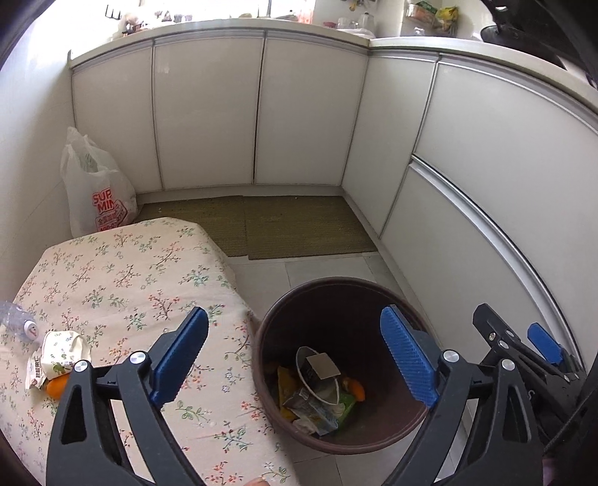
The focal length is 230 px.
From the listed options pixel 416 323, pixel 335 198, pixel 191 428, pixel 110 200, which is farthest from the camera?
pixel 335 198

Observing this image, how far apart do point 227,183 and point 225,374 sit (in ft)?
2.718

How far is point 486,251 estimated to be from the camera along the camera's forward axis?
0.354 meters

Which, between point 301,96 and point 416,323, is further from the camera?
point 301,96

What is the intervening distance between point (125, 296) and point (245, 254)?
48.3 centimetres

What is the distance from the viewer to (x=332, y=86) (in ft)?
2.346

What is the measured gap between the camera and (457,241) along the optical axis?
0.437m

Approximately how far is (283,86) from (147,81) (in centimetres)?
51.2

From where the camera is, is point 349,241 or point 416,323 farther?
point 349,241

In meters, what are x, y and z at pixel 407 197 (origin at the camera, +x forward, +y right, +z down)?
(0.605, 0.331, -0.144)

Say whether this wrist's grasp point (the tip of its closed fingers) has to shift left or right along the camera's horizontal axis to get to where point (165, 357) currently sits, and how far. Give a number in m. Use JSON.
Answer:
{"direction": "left", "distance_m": 0.048}

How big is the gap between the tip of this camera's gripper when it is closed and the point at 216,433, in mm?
206

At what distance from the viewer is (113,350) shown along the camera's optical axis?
0.750 ft

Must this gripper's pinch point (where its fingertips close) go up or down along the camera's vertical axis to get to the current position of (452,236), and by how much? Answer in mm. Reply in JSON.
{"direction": "up", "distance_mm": 60}

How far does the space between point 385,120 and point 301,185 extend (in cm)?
48.9

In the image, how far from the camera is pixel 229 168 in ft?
2.881

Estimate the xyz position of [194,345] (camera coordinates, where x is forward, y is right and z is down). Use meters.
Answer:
(0.090, -0.045, 0.044)

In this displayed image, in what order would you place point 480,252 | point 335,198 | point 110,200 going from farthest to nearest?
point 335,198
point 110,200
point 480,252

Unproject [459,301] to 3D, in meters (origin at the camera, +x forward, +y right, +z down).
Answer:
(0.428, 0.385, 0.127)

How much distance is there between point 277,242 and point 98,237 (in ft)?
1.939

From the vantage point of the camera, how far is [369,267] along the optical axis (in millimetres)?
792

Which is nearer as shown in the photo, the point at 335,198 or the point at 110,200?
the point at 110,200

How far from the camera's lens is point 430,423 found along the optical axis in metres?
0.041

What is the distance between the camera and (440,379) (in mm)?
60

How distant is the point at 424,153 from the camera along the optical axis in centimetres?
51.0

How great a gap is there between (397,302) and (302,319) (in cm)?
15.6

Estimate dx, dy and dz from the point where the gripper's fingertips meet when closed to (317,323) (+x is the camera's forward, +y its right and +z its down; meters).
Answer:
(0.272, 0.043, 0.104)
